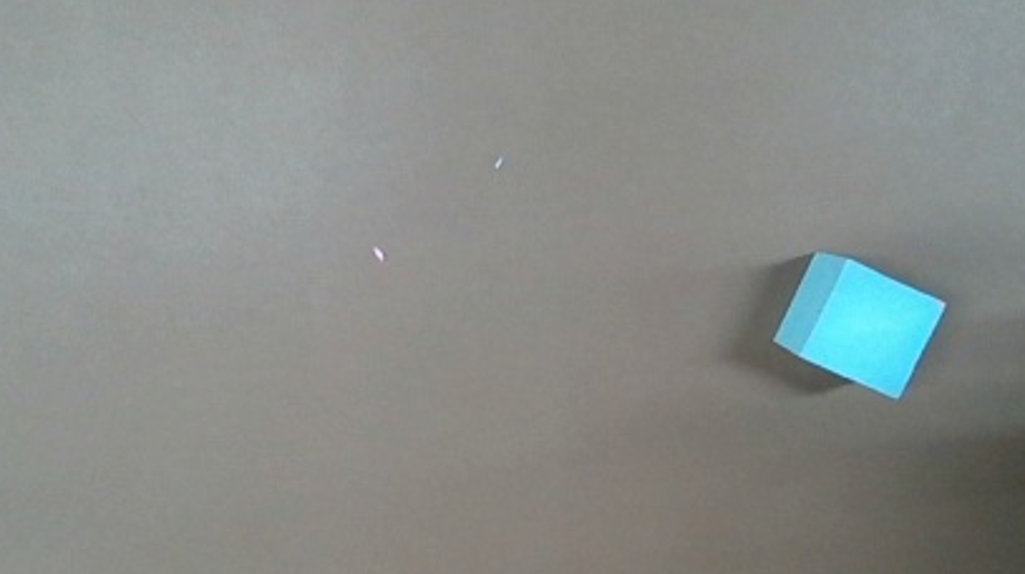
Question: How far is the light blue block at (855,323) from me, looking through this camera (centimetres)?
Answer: 53.0 centimetres

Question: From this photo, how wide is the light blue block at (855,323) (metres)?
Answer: 0.074 metres

